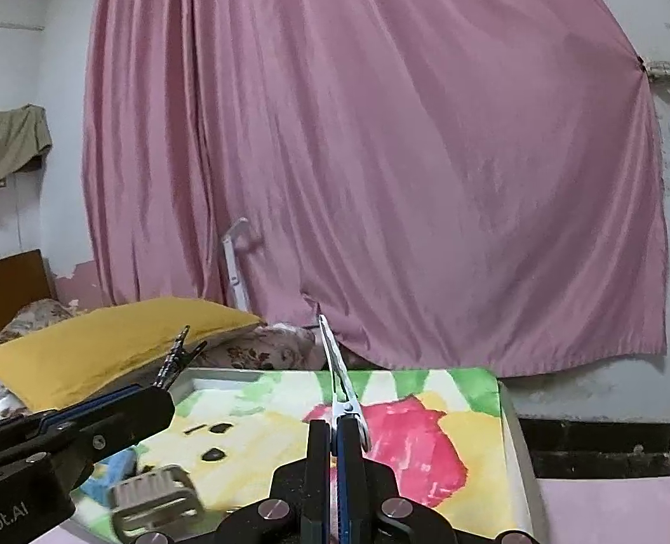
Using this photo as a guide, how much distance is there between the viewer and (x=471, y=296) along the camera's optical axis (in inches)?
47.08

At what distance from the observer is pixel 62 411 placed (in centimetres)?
11.9

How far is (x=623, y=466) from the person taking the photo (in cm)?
102.3

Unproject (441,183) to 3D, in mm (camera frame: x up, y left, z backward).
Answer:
(279, -325, -1151)

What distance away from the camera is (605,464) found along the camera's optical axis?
3.495 feet

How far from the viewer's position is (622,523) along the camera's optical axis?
165 mm

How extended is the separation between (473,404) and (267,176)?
1.250 metres

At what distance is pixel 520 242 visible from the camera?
1.095m

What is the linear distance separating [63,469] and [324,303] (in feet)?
4.447

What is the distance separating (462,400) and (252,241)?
4.183 feet

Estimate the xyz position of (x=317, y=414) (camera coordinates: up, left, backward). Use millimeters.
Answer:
(-135, 17, -352)

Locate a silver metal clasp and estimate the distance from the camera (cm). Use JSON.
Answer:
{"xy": [157, 501], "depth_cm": 17.7}

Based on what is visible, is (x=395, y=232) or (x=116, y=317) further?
(x=395, y=232)

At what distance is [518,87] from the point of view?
1.000m

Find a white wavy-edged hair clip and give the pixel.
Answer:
(340,377)

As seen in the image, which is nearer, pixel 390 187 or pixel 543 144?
pixel 543 144

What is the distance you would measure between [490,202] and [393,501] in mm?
1155

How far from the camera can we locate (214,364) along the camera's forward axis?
817mm
